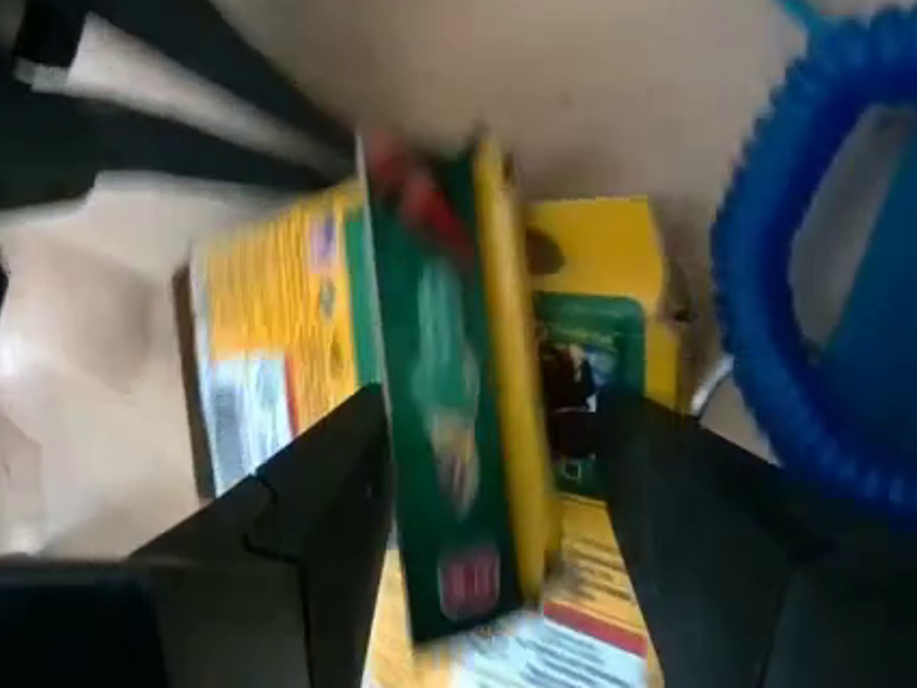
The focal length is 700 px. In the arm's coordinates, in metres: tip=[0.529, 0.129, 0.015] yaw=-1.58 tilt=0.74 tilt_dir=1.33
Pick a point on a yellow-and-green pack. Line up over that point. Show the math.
Yellow-and-green pack: at (445, 430)
Where the gripper would land: (504, 417)
Error right in the image ≈ -0.001 m
Error up in the image ≈ 0.001 m
Image right, in the arm's axes = (cos(yaw), sin(yaw)) = (cos(-1.58), sin(-1.58)) = (-0.009, -1.000)
Image up, in the arm's axes = (-sin(yaw), cos(yaw)) = (1.000, -0.009)
Move = error right × image right + error up × image up = -0.001 × (-0.009, -1.000) + 0.001 × (1.000, -0.009) = (0.001, 0.001) m
Goal = tip + move = (0.529, 0.129) + (0.001, 0.001) = (0.530, 0.130) m
Distance to move = √(0.001² + 0.001²) = 0.001 m
Lined up before the move (within 0.02 m)? 0.001 < 0.02, so yes
